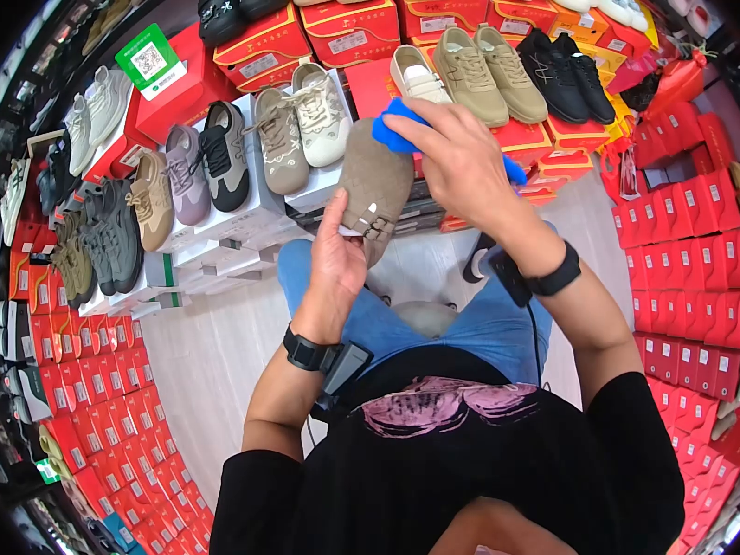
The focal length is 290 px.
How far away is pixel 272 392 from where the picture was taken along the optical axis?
0.993ft

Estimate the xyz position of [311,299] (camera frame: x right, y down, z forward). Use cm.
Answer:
(-6.5, 2.4, 31.4)

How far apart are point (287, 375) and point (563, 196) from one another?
120.1 centimetres

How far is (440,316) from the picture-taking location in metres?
0.532

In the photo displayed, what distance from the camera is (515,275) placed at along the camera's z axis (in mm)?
278

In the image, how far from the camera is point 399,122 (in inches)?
9.00

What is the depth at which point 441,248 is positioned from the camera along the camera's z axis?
97.4 centimetres

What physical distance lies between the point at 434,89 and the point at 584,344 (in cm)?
44.9

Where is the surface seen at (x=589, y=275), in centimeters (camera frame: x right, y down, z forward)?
(22.7, -0.4, 23.1)

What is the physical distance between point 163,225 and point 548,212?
124.7 cm

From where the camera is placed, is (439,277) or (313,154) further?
(439,277)

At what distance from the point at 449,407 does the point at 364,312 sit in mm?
264

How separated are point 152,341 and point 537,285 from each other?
154.5 cm

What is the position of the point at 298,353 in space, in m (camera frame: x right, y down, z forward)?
(-0.081, 0.085, 0.310)

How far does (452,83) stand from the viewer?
0.432 m

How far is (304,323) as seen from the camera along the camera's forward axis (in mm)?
313

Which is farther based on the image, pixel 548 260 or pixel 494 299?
pixel 494 299

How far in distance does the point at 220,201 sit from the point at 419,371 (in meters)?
0.475

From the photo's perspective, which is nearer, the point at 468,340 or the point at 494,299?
the point at 468,340

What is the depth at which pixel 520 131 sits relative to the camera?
0.456m

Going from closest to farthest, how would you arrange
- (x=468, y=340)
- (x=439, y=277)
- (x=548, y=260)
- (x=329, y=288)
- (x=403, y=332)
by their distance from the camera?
(x=548, y=260), (x=329, y=288), (x=468, y=340), (x=403, y=332), (x=439, y=277)

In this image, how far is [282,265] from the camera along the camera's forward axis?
59.0 cm

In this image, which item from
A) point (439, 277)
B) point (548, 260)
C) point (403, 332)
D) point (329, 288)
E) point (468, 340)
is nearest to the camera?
point (548, 260)
